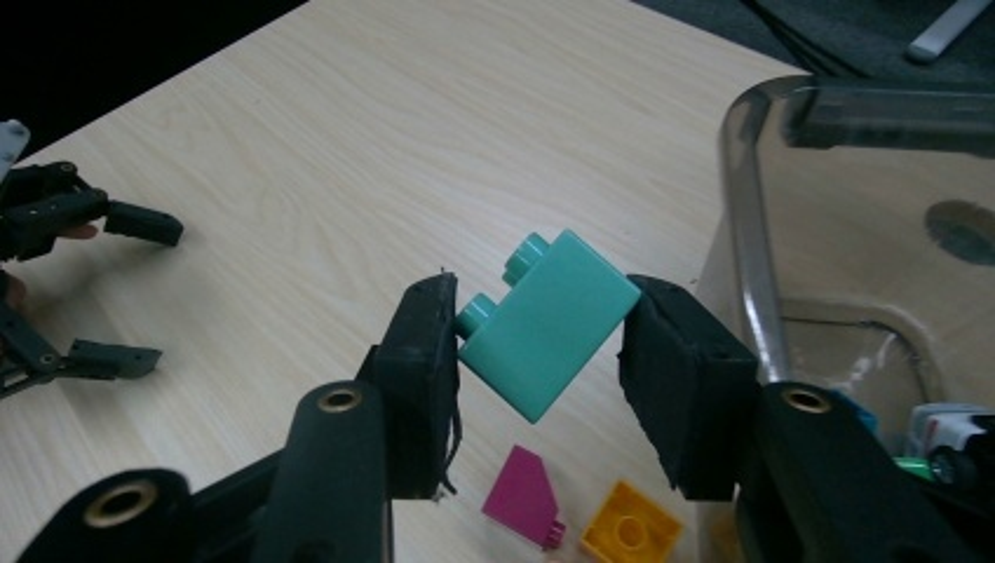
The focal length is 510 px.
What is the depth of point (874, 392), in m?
0.256
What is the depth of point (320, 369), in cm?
28.5
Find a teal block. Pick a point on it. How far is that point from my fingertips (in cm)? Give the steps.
Where the fingertips would meet: at (536, 310), depth ≈ 11.2 cm
Teal block: at (533, 336), depth ≈ 8.5 cm
Forward = object depth - fingertip depth = 8.5 - 11.2 = -2.7 cm
Right of the fingertips ≈ -0.3 cm
Down from the fingertips ≈ 0.3 cm
Straight-line distance = √(forward² + right² + down²) = √((-2.7)² + (-0.3)² + 0.3²) = 2.7 cm
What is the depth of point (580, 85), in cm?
39.7
